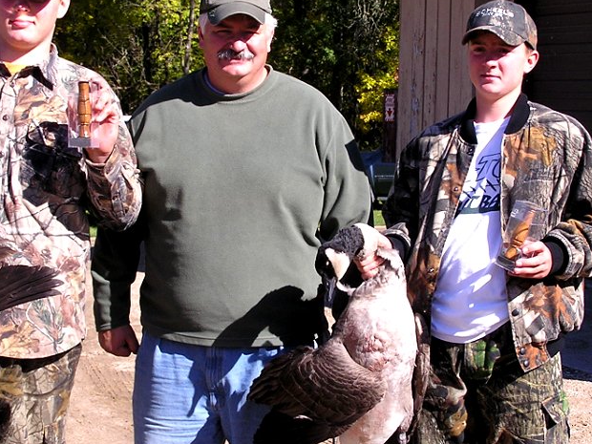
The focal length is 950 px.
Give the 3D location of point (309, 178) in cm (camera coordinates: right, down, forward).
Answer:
(5, -16, 336)

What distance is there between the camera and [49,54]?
341cm

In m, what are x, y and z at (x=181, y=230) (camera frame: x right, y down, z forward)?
(-0.40, 0.03, 3.36)

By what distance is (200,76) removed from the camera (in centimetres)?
351

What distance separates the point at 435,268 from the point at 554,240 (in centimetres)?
41

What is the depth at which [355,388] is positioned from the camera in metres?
3.13

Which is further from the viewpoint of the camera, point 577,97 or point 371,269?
point 577,97

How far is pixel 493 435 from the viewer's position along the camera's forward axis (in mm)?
3377

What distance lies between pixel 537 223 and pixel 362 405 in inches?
34.3

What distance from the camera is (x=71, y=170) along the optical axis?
3.33 m

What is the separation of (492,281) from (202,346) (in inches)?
40.9

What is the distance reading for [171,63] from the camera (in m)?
26.9

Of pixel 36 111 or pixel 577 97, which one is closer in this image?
pixel 36 111

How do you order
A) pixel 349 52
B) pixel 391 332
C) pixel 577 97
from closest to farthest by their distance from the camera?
pixel 391 332, pixel 577 97, pixel 349 52

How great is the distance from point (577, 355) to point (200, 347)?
15.5 feet

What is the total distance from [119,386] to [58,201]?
12.3 ft

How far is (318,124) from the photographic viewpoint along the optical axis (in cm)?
339

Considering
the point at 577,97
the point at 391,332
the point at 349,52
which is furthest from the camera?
the point at 349,52

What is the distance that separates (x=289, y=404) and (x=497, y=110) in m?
1.29

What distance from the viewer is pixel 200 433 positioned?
3414 mm

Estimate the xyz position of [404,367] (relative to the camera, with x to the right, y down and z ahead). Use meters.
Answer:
(0.36, 0.49, 3.18)

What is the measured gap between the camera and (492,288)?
3.32 m

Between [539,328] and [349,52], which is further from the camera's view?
[349,52]
